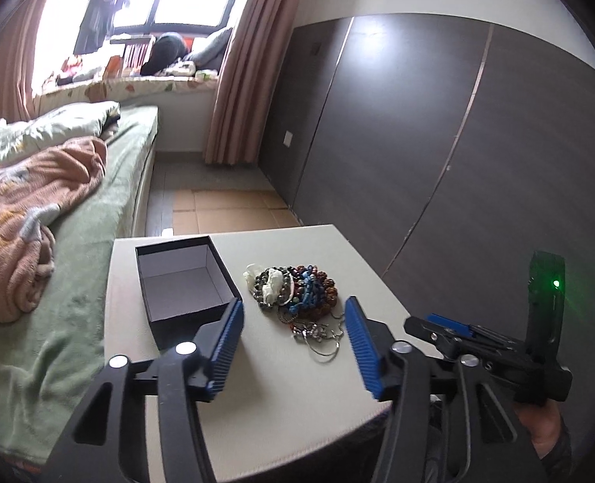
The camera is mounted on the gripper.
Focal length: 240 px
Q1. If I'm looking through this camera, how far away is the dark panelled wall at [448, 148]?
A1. Approx. 23.0 in

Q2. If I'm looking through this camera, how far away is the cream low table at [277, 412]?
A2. Approx. 8.1 in

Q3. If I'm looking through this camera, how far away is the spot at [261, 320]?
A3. Approx. 11.9 in

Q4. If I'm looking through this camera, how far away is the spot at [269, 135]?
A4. Approx. 66.6 in

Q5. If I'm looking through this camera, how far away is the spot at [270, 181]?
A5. Approx. 67.1 in

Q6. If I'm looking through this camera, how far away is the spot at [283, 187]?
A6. Approx. 60.4 in

